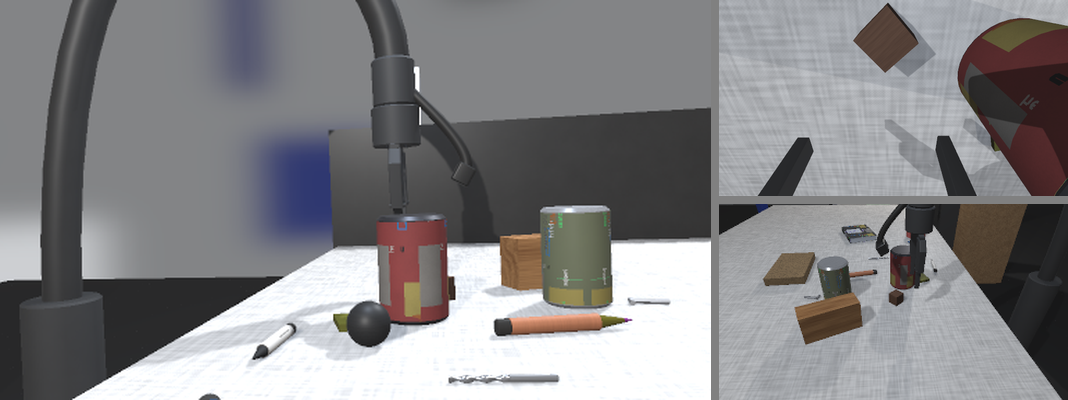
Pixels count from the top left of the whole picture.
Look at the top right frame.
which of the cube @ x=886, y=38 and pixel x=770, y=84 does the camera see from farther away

Pixel x=770, y=84

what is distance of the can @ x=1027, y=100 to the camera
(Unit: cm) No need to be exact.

8 centimetres

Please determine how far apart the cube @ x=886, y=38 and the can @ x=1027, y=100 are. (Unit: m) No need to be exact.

0.08 metres

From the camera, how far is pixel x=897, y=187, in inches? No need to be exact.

9 inches

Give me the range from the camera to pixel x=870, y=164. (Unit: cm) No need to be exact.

21 centimetres

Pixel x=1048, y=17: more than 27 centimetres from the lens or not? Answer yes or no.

No

